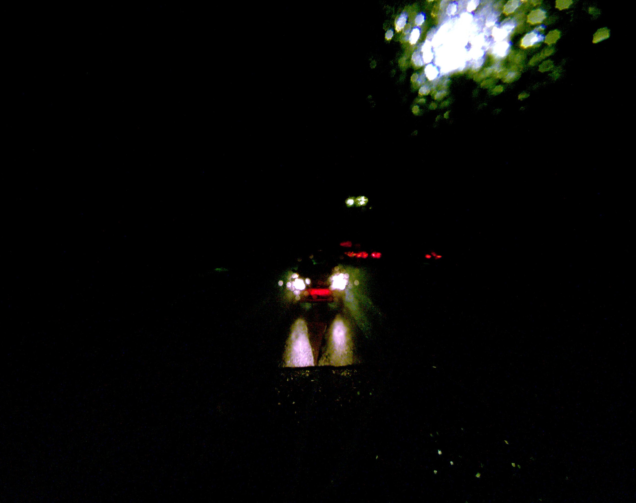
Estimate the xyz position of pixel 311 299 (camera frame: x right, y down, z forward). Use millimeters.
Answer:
(-210, 1255, 6245)

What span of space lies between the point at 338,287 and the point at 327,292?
1.39 feet

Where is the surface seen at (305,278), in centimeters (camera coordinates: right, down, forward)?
(-43, 73, 668)

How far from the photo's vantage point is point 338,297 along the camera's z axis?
21.7 feet

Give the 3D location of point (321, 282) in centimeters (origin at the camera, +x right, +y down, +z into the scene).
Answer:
(7, 78, 622)

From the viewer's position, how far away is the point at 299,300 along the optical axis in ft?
20.6

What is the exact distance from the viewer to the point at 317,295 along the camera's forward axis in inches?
243

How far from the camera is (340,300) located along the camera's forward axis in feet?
21.5

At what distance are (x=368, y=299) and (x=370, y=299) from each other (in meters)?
0.13

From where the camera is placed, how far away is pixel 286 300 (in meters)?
7.99

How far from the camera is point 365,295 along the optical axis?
327 inches

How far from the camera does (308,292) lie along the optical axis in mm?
6256

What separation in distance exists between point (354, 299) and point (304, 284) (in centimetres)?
223

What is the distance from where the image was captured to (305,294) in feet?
20.3

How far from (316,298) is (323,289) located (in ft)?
1.13

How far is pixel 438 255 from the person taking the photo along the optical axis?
2658cm
